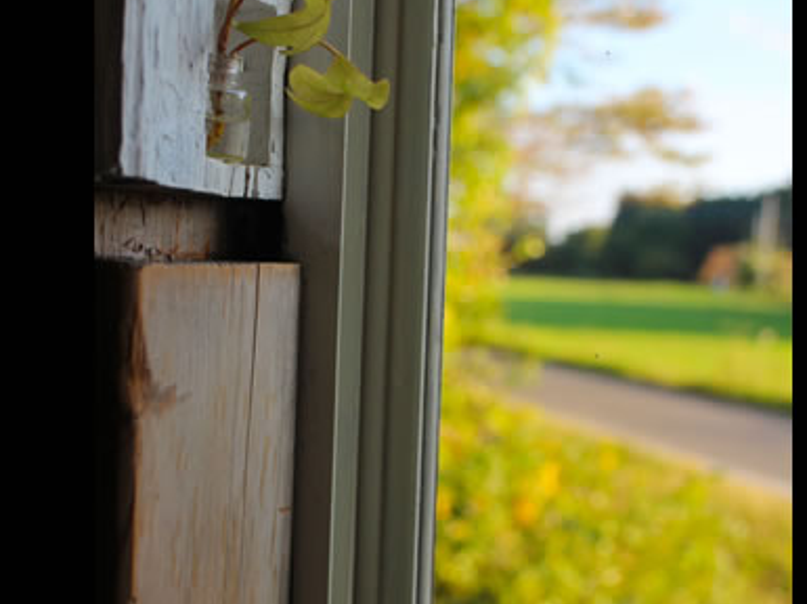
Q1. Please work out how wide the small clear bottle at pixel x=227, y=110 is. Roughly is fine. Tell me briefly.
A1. 2 centimeters wide.

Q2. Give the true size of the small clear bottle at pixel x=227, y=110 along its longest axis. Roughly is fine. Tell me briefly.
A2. Somewhere around 5 centimeters.

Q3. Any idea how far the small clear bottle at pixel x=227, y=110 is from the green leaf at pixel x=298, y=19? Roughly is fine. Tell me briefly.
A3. Approximately 5 centimeters.

